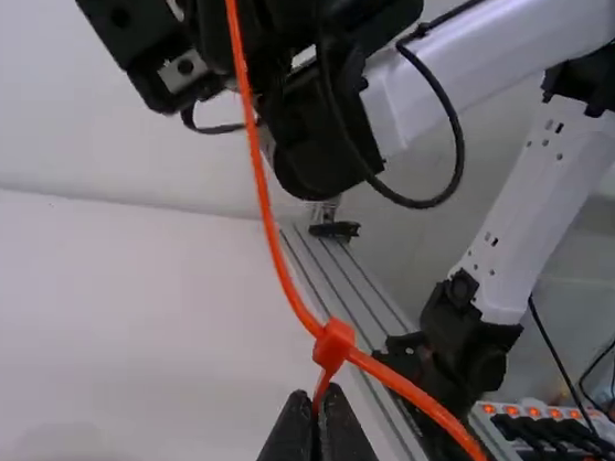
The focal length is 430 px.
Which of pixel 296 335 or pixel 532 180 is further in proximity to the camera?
pixel 296 335

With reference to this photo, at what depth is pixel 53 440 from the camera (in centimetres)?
33.4

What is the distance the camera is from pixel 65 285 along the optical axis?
562mm

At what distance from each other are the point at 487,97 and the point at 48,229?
2.137 feet

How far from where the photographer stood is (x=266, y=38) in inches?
6.05

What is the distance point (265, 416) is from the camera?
459mm

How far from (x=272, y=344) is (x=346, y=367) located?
103 millimetres

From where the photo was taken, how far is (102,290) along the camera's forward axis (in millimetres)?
572

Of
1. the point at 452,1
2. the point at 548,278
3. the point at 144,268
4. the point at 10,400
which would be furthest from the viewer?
the point at 548,278

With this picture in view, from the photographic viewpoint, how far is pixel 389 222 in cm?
102.1

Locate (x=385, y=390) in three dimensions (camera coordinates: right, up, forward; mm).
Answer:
(95, -195, 513)

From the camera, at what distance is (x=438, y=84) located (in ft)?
0.858

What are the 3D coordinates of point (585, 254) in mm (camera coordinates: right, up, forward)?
(804, -69, 1223)

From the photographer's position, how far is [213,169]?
855mm

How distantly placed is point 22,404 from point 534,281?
48.4 cm

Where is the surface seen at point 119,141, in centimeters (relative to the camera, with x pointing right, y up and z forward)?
(-33.7, 15.9, 78.1)

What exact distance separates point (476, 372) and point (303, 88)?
12.30 inches

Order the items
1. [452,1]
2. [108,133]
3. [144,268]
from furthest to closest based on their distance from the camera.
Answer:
[452,1] → [108,133] → [144,268]

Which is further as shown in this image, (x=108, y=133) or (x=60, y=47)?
(x=108, y=133)

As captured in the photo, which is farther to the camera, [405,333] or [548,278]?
[548,278]

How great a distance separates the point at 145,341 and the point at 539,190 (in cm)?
44.8

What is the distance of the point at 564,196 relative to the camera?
0.346m

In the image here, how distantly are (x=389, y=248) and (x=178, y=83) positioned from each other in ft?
3.049
